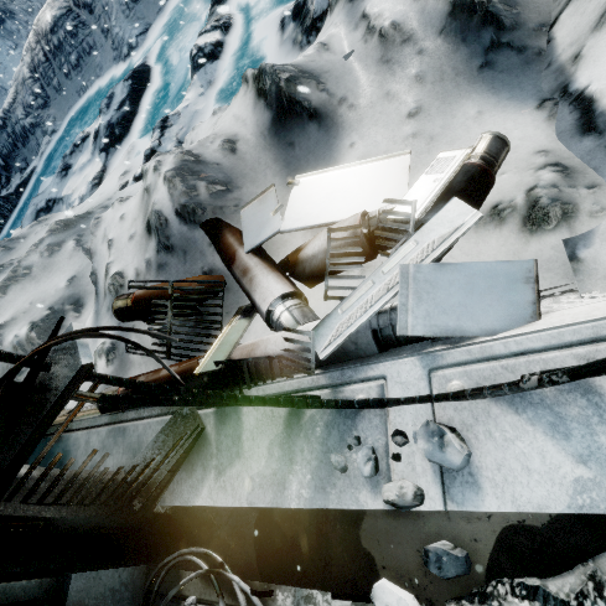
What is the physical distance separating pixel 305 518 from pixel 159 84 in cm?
975

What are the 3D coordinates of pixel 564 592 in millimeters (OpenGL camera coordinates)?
(753, -837, -1099)

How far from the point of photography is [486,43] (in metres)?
2.67

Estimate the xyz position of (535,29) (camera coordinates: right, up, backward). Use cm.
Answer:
(146, 170, -260)

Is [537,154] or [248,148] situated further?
[248,148]

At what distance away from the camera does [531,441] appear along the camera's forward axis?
4.35 ft

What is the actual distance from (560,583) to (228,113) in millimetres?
4297

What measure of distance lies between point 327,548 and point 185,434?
3.22 feet

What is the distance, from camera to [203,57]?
717 cm

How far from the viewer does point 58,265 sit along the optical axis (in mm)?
5990

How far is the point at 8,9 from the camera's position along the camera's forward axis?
20.3 meters

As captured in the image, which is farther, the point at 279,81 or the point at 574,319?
the point at 279,81

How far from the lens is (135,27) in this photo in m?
10.8

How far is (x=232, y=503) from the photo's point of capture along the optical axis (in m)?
1.93

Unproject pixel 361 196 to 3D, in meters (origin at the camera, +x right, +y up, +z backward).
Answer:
(0.35, 0.63, -2.44)

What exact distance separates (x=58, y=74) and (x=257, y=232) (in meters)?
14.3

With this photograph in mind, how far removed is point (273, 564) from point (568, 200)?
2091mm

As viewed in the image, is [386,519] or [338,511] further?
[338,511]

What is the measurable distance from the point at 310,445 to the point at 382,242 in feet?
3.55

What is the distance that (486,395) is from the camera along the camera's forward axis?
56.8 inches

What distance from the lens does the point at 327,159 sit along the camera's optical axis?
318 cm

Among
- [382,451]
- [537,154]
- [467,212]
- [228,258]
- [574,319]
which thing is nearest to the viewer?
[574,319]

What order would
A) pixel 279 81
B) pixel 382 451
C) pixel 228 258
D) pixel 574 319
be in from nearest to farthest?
pixel 574 319 < pixel 382 451 < pixel 228 258 < pixel 279 81
